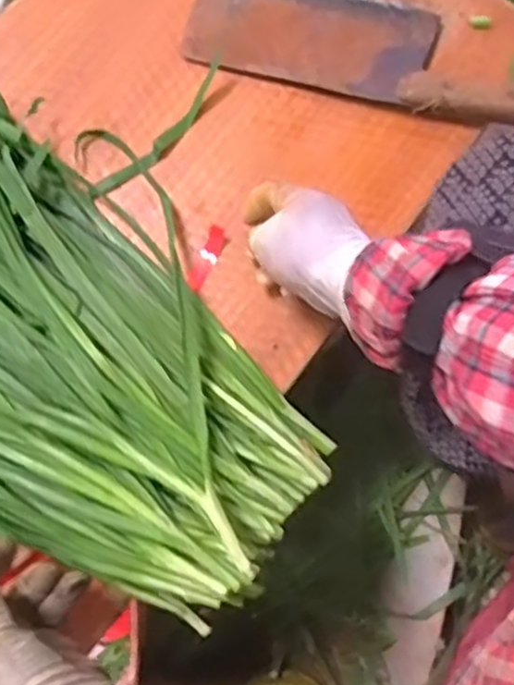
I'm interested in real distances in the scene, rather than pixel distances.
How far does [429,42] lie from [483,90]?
0.062 m

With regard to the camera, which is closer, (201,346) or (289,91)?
(201,346)

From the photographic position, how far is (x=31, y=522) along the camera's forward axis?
18.19 inches

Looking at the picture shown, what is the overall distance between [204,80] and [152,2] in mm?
83

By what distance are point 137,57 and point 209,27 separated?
0.203 feet

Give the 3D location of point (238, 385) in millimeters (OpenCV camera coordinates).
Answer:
(-12, 29, 494)

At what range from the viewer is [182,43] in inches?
23.00

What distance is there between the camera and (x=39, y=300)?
46.1 centimetres

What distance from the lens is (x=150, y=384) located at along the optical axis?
18.10 inches

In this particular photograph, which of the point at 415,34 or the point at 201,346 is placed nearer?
the point at 201,346

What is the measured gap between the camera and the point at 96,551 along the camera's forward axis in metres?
0.461

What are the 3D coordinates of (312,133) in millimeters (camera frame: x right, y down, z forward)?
(43, -161, 568)

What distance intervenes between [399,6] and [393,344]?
33.6 centimetres

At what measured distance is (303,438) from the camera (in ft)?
1.653

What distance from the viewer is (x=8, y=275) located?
477 mm

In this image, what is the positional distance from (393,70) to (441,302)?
0.263 meters

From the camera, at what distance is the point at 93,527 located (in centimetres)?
45.0

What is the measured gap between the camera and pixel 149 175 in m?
0.554

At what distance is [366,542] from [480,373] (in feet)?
1.446

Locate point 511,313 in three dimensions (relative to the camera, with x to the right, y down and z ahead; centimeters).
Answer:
(12.2, -1.4, 34.7)

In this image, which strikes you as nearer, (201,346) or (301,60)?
(201,346)
